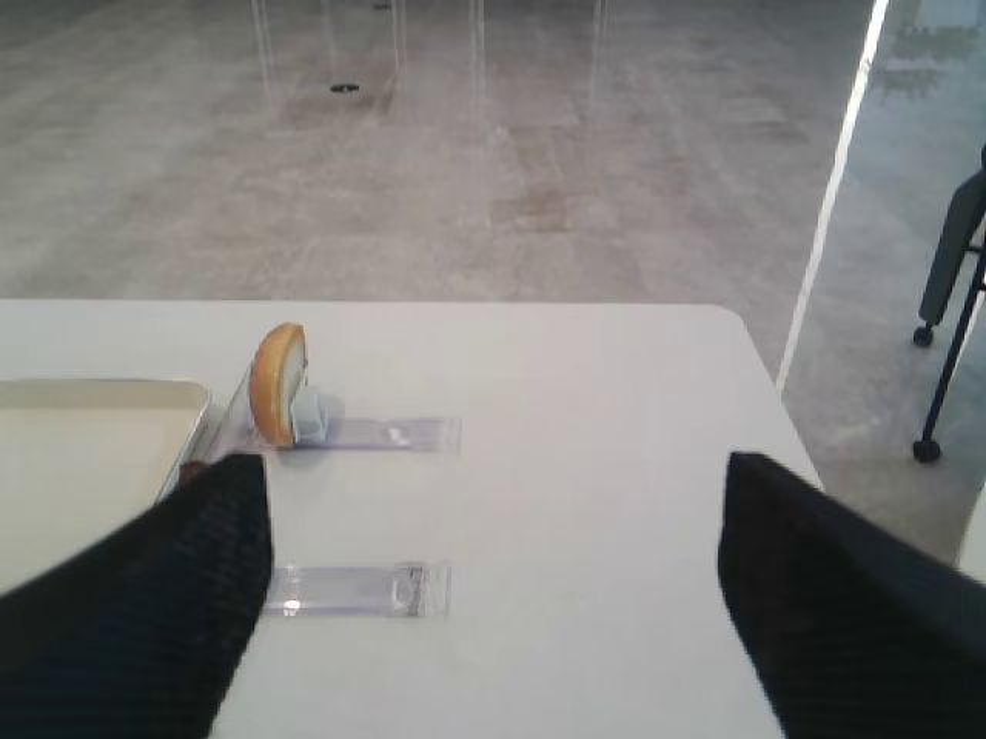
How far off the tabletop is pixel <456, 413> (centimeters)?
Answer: around 0.0cm
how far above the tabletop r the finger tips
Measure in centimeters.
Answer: around 31.0cm
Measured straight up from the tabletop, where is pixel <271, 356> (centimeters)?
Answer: around 8.9cm
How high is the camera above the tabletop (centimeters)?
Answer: around 39.9cm
